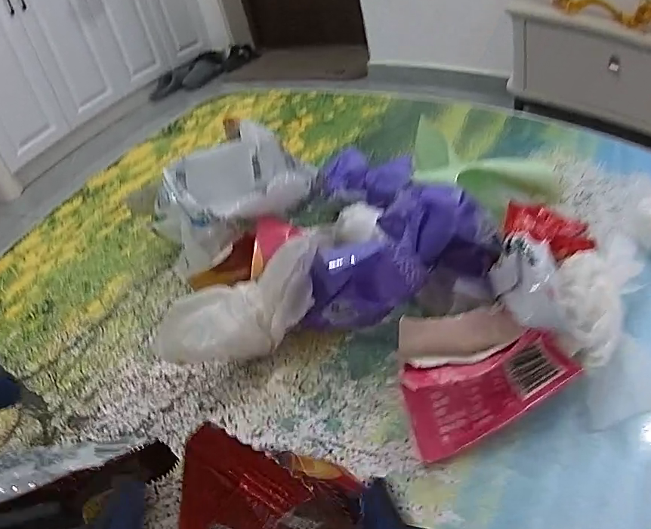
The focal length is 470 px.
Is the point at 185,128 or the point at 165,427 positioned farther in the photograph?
the point at 185,128

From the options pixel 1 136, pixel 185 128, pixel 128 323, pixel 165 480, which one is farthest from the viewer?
pixel 1 136

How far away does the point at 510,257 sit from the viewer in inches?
6.48

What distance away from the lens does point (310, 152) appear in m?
0.351

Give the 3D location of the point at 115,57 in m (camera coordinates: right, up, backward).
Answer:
(-0.976, 1.099, -2.023)

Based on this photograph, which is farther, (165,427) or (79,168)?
(79,168)

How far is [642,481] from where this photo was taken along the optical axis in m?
0.132

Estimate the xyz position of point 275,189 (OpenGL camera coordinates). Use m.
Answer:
(-0.022, 0.035, -0.215)

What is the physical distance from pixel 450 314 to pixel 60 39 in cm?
224.4

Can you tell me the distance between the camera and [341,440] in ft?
0.538

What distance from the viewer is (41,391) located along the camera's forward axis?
0.202 m

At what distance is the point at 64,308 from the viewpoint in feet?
0.830

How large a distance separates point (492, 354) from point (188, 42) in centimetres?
277.0

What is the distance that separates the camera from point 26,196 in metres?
1.687

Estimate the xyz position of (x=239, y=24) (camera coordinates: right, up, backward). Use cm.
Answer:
(-44.6, 147.5, -253.2)

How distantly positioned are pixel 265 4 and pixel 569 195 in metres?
2.723

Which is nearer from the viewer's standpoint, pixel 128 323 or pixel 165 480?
pixel 165 480

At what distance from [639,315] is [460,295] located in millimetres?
105

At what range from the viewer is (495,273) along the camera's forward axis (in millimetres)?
165

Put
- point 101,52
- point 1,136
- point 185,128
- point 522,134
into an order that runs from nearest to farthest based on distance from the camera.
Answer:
point 522,134 < point 185,128 < point 1,136 < point 101,52

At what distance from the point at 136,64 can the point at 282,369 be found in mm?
2439

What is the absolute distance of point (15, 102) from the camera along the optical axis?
1.610 meters

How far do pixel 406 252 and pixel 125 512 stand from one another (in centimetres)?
12.9
